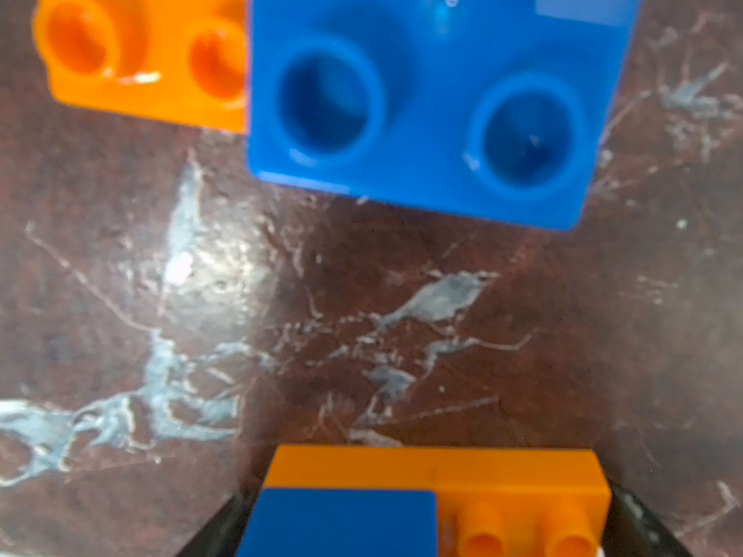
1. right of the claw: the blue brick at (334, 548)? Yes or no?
no
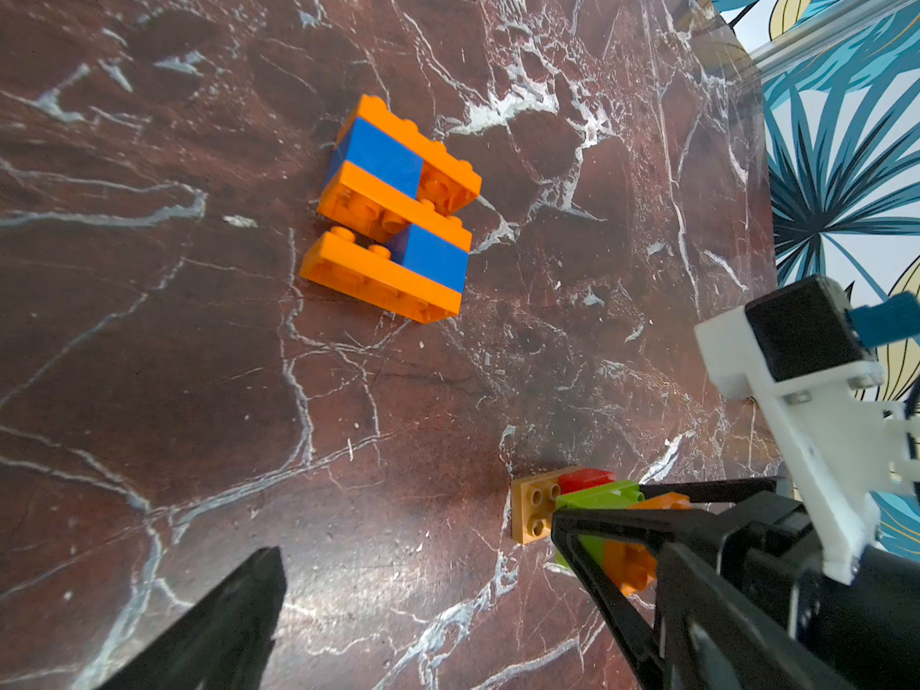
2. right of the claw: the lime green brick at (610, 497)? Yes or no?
yes
